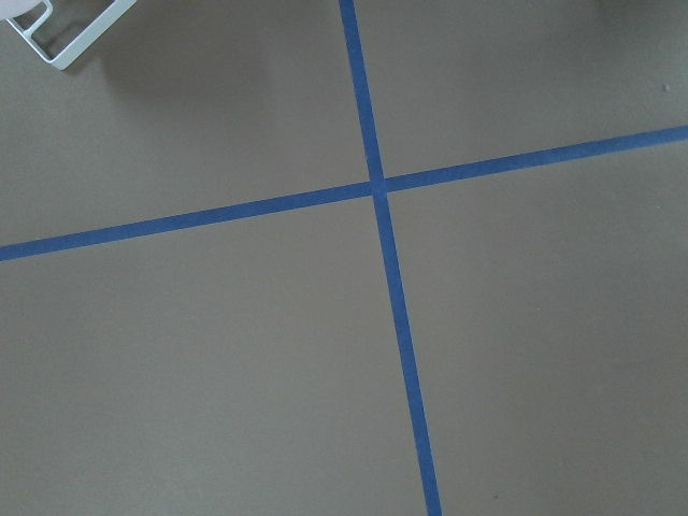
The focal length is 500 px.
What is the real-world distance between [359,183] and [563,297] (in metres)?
0.16

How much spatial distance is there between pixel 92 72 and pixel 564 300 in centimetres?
35.9

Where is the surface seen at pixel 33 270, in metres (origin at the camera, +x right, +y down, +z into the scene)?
(-0.216, 0.007, 0.347)

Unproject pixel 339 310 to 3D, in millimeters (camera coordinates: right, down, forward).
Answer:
(-4, 34, 344)

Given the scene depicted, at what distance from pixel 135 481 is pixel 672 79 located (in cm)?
46.0

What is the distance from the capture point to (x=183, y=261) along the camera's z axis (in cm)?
34.5

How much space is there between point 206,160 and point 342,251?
0.11m

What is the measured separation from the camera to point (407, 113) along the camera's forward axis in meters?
0.34

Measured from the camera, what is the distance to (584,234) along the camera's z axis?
0.34 m

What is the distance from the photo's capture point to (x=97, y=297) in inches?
13.66

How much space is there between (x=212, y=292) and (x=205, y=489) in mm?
138

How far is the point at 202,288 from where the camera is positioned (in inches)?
13.59

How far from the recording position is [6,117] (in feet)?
1.13

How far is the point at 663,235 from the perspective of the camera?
337 millimetres

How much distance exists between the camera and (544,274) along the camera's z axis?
34.0 cm

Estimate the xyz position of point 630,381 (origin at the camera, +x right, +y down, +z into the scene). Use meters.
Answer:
(0.195, 0.082, 0.341)

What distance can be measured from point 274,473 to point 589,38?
366 mm

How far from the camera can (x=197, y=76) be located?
1.119ft
